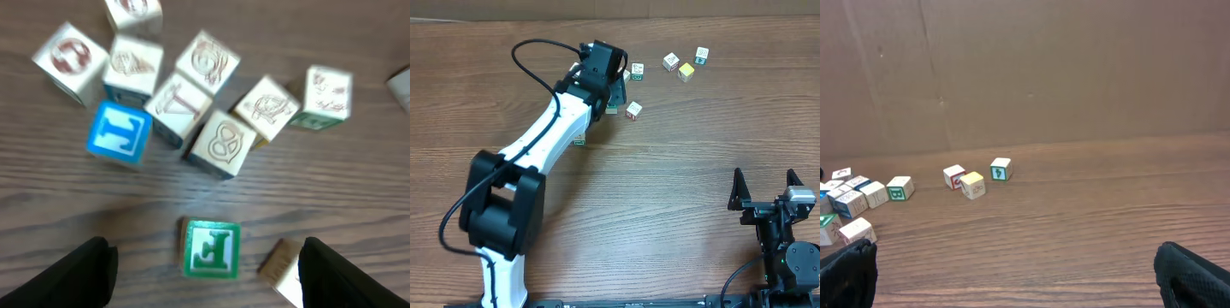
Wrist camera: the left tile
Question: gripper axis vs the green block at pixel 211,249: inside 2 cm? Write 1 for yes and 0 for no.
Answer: 0

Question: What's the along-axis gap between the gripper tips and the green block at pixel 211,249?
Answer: 0.041 m in the pointing direction.

